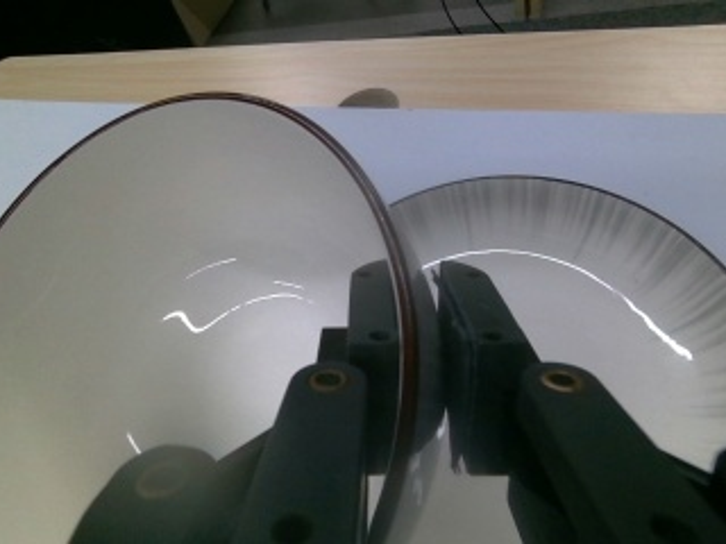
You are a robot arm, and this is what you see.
| depth at the white bowl at (x=153, y=341) | 16 centimeters. |
| the spot at pixel (x=708, y=434) range from camera | 16 centimeters. |
| the spot at pixel (x=690, y=57) / the white ribbed plate at (x=618, y=341) distance | 21 centimeters. |
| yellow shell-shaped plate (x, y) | Yellow shell-shaped plate not found. |
| the spot at pixel (x=554, y=255) camera depth | 22 centimeters. |
